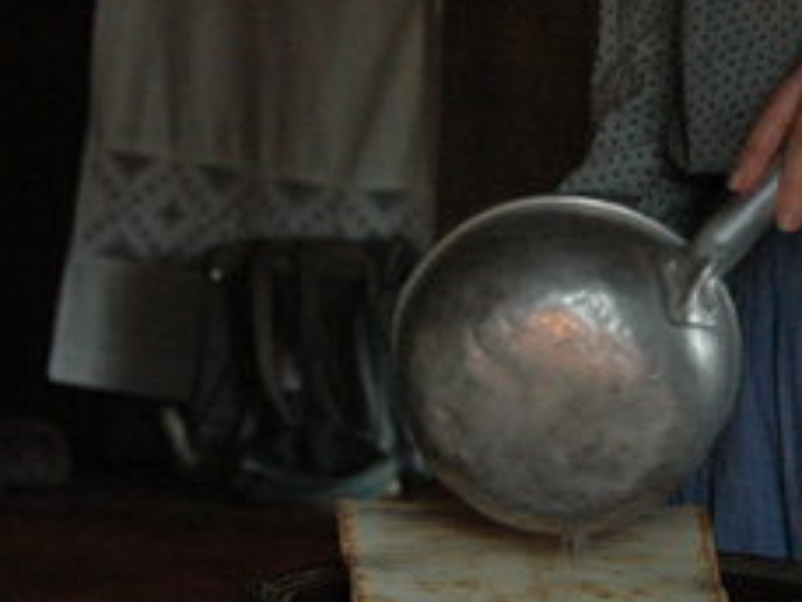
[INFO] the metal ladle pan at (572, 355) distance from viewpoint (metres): 2.0
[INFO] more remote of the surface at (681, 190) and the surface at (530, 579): surface at (681, 190)
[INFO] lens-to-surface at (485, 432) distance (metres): 2.0
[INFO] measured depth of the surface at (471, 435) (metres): 2.0
